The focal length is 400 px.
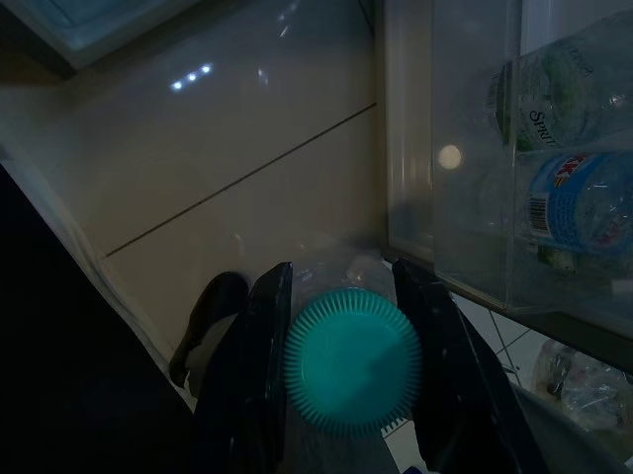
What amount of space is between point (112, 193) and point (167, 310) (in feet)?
0.670

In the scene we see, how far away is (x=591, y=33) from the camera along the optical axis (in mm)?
261

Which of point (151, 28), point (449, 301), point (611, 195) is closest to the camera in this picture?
point (449, 301)

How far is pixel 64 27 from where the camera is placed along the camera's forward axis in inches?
17.10

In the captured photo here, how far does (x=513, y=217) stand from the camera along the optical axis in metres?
0.315

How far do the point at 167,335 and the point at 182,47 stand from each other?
45.1 cm

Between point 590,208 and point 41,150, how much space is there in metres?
0.658

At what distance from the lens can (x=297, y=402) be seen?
79 millimetres

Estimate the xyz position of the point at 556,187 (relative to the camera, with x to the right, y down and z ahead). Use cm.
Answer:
(15.0, -3.0, 25.0)

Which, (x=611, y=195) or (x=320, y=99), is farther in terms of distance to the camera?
(x=320, y=99)

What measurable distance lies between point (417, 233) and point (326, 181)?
7.02 inches

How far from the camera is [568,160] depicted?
0.252 meters

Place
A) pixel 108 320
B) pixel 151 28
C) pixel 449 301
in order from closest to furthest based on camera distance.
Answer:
1. pixel 449 301
2. pixel 151 28
3. pixel 108 320

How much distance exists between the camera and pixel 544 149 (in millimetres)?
273

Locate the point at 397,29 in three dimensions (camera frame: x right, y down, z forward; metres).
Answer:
(0.113, -0.291, 0.566)

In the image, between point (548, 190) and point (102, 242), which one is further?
point (102, 242)

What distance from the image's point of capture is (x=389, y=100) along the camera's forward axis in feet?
1.965

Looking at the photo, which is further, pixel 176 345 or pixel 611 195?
pixel 176 345

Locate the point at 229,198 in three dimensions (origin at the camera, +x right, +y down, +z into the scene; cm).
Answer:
(-14.1, -5.9, 65.4)

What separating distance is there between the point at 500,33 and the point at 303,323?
0.306 m

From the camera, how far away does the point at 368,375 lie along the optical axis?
0.080m

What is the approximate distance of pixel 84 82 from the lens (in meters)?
0.565

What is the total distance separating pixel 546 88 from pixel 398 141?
0.356 m
